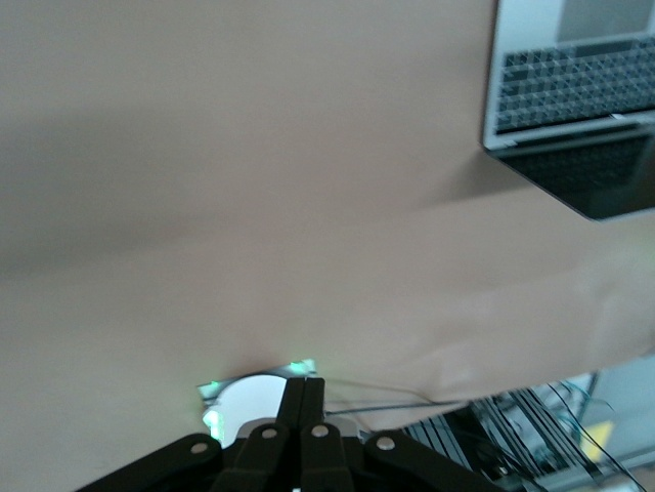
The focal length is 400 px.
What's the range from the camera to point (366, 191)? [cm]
Approx. 53.9 cm
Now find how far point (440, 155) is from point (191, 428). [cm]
Approx. 61.4 cm
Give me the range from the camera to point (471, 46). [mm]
Approx. 474 mm
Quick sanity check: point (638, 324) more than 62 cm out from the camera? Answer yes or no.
Yes
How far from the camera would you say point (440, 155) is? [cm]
Approx. 53.8 cm
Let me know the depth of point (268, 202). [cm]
Approx. 51.3 cm
